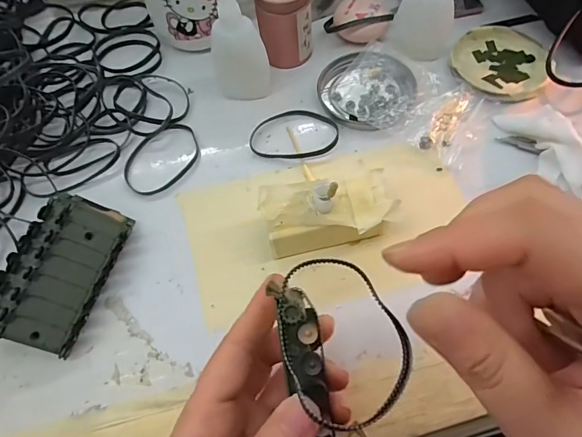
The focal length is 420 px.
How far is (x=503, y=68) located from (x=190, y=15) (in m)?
0.27

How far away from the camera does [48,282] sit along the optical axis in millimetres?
260

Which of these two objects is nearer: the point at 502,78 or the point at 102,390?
the point at 102,390

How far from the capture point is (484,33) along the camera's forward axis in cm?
36.3

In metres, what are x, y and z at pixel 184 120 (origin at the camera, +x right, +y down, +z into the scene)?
(-0.087, -0.081, 0.345)

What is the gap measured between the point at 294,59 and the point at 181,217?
17.1 centimetres

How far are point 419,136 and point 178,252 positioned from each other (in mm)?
196

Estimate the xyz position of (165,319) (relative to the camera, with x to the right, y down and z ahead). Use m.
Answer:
(-0.081, 0.065, 0.271)

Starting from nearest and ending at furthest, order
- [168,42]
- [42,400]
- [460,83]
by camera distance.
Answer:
[42,400] → [460,83] → [168,42]

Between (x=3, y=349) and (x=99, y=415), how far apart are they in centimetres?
8.0

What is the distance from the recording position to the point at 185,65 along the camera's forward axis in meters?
0.38

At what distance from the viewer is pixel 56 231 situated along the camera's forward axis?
10.53 inches

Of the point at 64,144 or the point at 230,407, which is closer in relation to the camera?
the point at 230,407

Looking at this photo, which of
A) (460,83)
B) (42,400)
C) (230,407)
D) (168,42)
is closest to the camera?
(230,407)

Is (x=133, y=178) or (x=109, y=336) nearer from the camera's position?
(x=109, y=336)

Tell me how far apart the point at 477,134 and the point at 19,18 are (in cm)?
43.9

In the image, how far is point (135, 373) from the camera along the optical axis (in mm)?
257

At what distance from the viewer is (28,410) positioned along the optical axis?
0.25 metres

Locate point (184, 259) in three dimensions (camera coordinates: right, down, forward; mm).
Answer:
(-74, 28, 289)

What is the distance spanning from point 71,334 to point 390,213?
21.1 cm

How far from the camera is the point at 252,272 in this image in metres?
0.28

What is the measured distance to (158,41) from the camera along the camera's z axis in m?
0.39

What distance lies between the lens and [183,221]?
30.2cm
